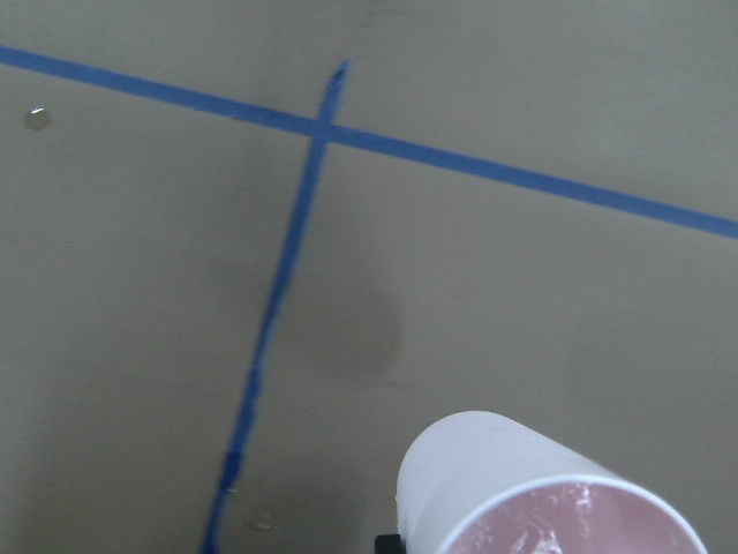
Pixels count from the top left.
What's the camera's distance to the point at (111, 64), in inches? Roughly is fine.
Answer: That's 12 inches.
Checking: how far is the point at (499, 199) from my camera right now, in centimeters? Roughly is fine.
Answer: Maybe 31 centimeters.
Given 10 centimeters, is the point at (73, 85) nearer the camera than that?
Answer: no
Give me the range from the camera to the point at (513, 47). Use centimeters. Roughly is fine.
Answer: Roughly 31 centimeters.
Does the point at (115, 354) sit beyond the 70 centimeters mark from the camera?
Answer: no
